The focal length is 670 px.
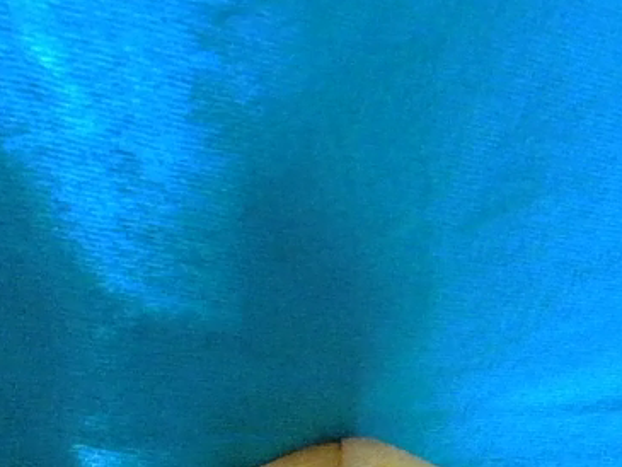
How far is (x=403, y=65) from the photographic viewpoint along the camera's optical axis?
7.3 cm

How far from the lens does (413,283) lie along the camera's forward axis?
83 mm

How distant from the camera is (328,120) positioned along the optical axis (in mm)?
74

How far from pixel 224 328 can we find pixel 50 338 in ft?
0.07

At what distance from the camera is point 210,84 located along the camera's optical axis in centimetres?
7.0

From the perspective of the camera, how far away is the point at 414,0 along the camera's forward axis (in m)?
0.07

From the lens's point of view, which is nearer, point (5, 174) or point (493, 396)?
point (5, 174)

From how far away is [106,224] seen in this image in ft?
0.24

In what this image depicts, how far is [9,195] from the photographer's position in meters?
0.07

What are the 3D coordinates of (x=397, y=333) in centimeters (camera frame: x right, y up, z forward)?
(1.1, -1.3, 8.6)

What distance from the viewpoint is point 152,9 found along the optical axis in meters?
0.07

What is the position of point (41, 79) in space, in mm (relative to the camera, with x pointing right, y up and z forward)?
(-27, 15, 67)

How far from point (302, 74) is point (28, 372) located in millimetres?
47

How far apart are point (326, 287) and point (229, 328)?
1.3cm

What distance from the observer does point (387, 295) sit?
83mm

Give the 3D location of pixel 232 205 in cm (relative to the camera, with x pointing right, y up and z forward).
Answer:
(-0.9, 0.3, 7.6)

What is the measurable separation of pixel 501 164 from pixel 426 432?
0.127 feet

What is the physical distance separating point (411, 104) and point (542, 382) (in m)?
0.04

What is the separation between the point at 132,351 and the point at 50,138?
1.07 inches
